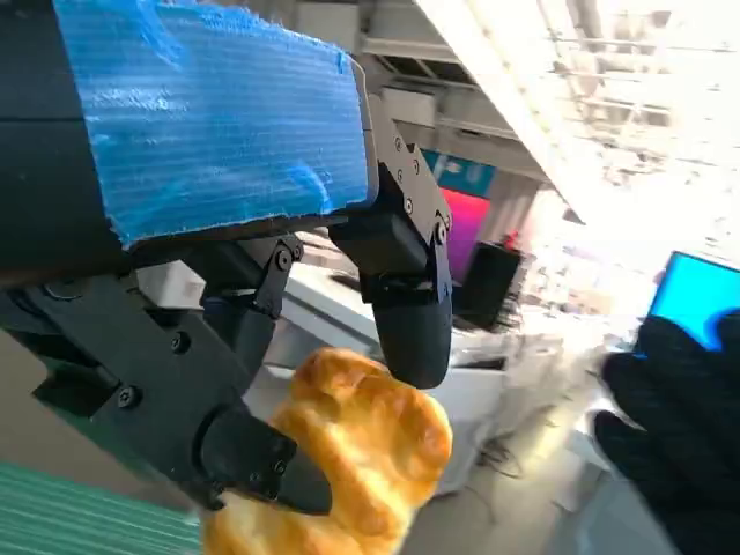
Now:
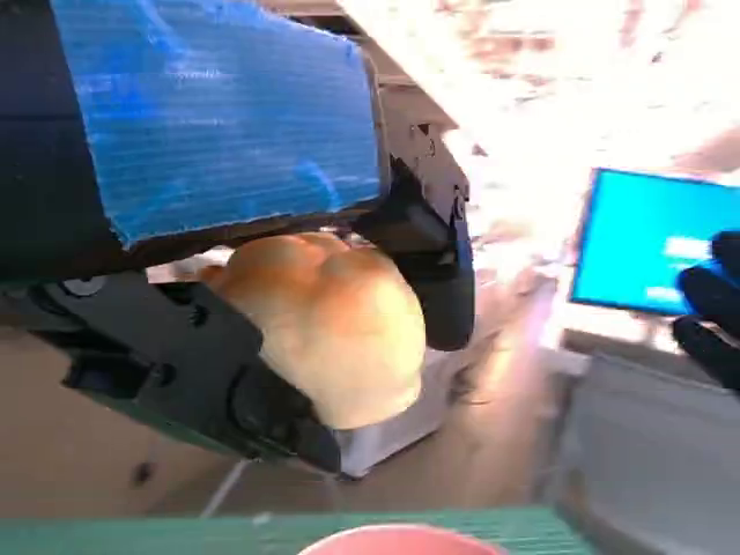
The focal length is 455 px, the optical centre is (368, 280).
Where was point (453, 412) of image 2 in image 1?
[479, 477]
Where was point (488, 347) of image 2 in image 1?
[535, 419]
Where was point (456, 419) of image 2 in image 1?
[480, 485]
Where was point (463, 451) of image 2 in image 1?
[478, 521]
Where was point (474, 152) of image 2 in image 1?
[566, 216]
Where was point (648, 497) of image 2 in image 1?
out of view
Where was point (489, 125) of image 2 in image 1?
[586, 192]
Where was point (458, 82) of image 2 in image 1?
[561, 144]
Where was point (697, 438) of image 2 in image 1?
out of view
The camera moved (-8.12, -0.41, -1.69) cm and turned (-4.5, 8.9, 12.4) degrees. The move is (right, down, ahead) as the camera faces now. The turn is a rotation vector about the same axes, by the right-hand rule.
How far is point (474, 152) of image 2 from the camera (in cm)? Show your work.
In image 1: (566, 216)
Lens distortion: small
Corrected for the turn = (566, 216) rotated by (4.5, -8.9, -12.4) degrees = (469, 151)
Parallax in x = 469 − 474 = -5 px, too small to triangulate
Depth ≈ 528.1 cm
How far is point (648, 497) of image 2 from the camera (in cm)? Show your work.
In image 1: out of view, so can't triangulate
Depth ≈ 92.2 cm
